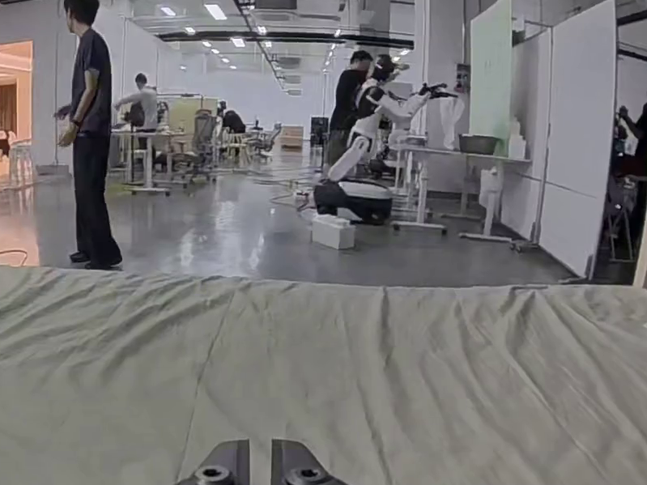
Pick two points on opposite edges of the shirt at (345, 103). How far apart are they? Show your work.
True span ≈ 61.0 cm
Opposite edges: (338, 130), (355, 68)
Span in pixels = √((355 − 338)² + (130 − 68)²) = 64 px
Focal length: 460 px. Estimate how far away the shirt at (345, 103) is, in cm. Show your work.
Depth = focal length × true span / span in pixels = 460 × 61.0 / 64 = 438.4 cm
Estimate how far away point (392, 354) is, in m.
0.694
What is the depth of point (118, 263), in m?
2.944
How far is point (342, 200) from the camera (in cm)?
398.7
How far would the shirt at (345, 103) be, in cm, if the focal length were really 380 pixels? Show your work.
Depth = focal length × true span / span in pixels = 380 × 61.0 / 64 = 362.2 cm
